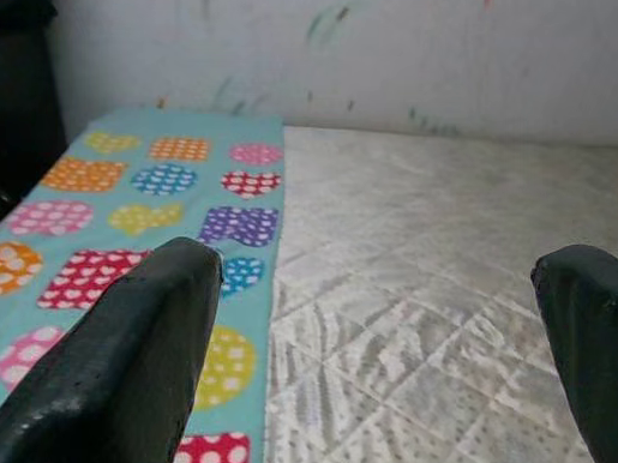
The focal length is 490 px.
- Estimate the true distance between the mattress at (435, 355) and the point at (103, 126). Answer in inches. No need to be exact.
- ~39 inches.
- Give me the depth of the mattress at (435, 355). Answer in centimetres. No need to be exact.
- ~64 centimetres.
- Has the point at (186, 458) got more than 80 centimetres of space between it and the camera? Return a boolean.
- False
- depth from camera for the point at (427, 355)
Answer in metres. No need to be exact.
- ~0.64 metres.
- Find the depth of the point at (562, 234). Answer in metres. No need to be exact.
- ~0.97 metres.
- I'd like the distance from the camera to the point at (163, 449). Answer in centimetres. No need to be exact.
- ~7 centimetres.
